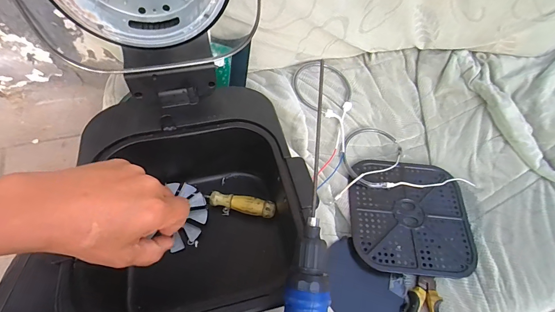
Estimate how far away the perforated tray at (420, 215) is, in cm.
59.0
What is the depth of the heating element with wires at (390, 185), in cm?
64.3
